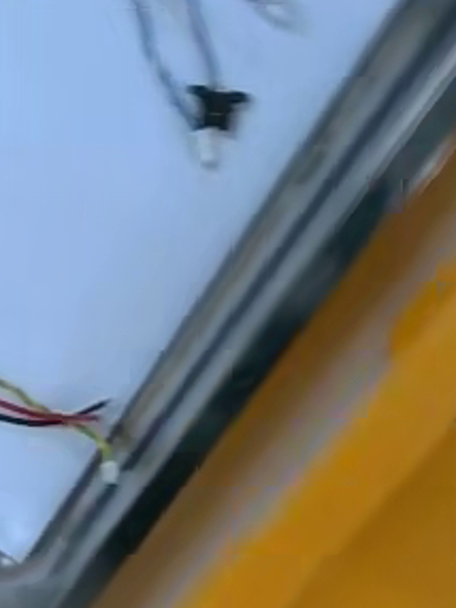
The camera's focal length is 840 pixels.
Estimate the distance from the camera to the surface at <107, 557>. 22.4 cm
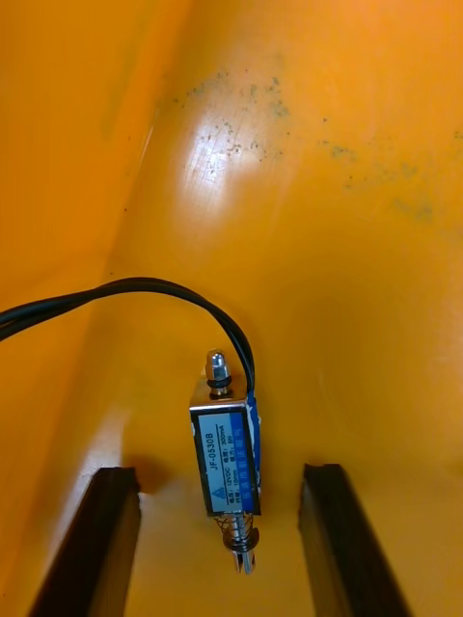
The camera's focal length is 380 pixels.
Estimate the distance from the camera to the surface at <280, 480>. 10.5 cm
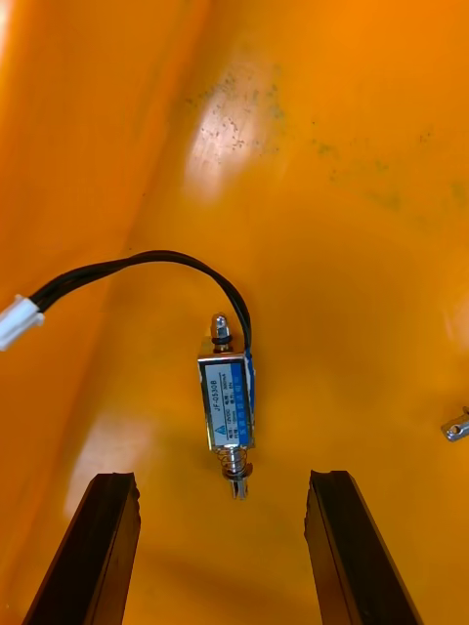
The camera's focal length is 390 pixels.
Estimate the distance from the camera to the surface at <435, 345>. 12.0 cm
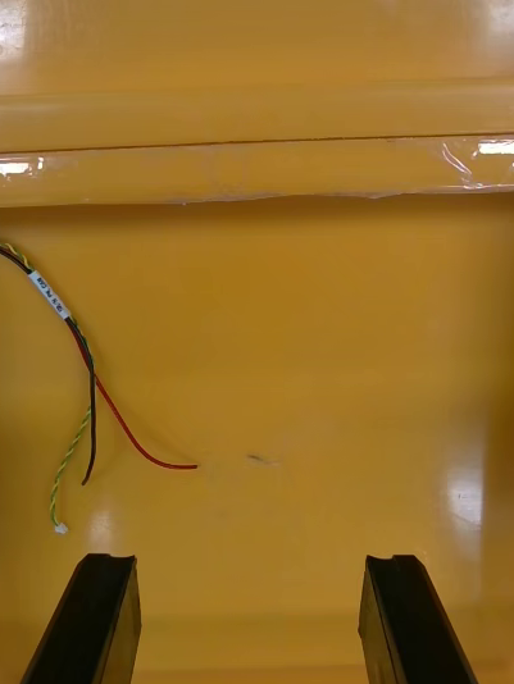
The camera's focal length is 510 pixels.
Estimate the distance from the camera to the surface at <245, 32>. 19.0 cm
